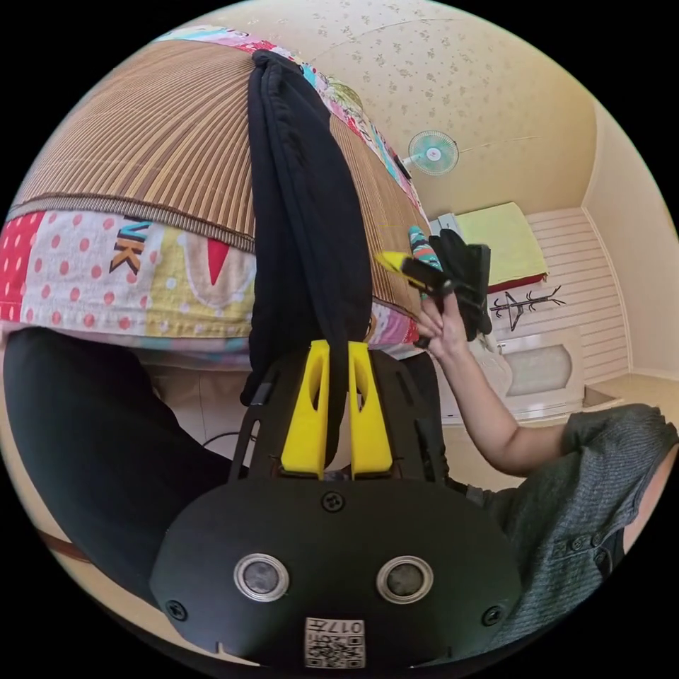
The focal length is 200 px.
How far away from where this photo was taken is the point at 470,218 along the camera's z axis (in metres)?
1.696

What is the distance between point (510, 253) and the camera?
150.4cm

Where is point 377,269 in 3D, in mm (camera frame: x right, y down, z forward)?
(65, -149, 360)

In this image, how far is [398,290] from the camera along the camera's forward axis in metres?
0.416

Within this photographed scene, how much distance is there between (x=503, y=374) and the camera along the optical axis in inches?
70.68

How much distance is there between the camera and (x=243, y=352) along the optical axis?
270mm

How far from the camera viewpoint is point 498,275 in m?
1.614

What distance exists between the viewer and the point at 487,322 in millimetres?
575

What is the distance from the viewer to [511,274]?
1.529m

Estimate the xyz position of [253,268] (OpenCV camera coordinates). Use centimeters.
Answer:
(-10.9, -9.6, 21.7)

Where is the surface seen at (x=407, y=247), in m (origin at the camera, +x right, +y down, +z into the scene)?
(0.211, -0.324, 0.583)

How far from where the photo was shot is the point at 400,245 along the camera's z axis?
520mm
